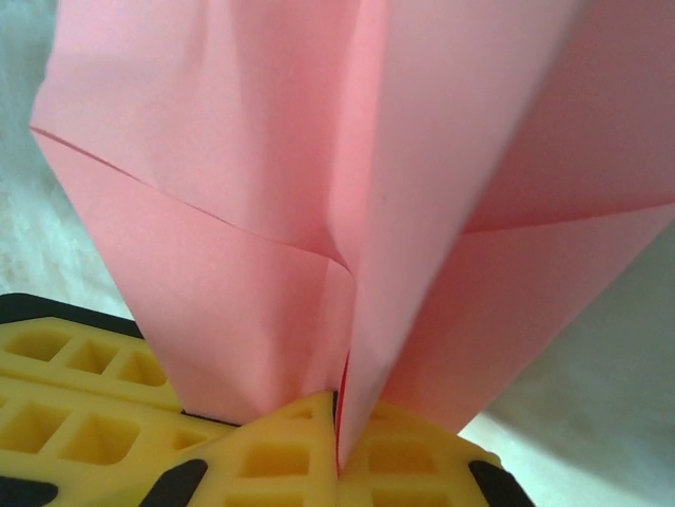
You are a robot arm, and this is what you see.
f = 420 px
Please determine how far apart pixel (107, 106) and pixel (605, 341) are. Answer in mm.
94mm
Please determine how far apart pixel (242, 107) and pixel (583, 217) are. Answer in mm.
58mm
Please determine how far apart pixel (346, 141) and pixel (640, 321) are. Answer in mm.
61mm
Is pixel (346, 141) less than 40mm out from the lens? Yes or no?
no
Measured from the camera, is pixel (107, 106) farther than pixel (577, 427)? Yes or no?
no
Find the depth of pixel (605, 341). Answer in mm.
77mm
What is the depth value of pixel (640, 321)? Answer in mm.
73mm
